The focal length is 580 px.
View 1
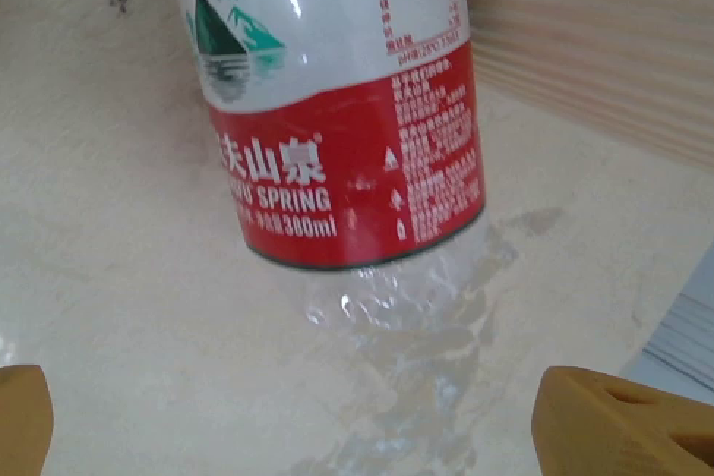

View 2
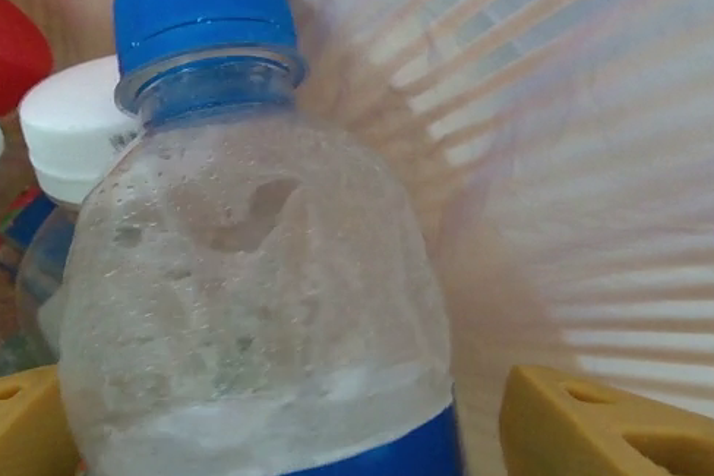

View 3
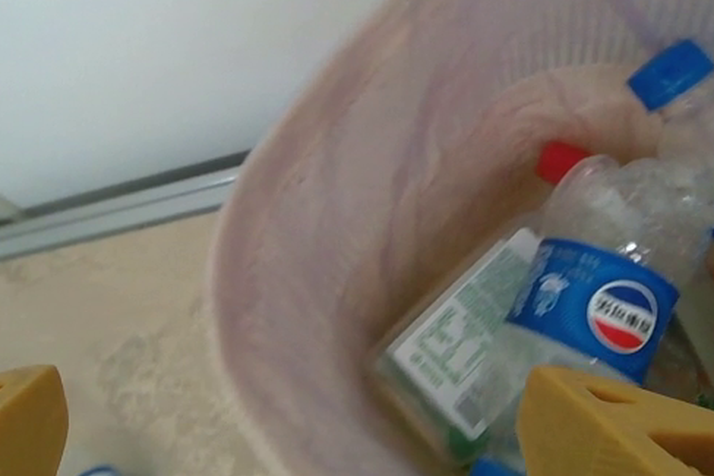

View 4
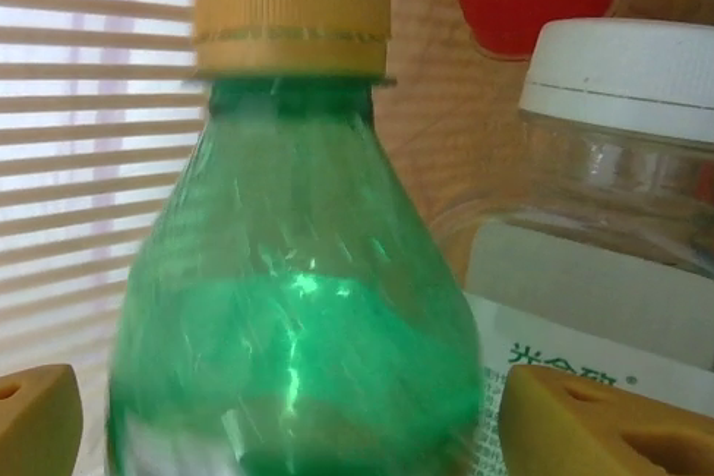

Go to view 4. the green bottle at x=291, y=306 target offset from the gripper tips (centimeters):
left 0.0, up 2.4 and back 0.8
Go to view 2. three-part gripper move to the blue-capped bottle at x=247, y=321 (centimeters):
left 0.5, up 2.8 and back 1.6
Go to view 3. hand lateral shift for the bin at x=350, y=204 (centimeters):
right 2.5
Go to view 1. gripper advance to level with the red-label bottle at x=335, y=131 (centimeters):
3.2
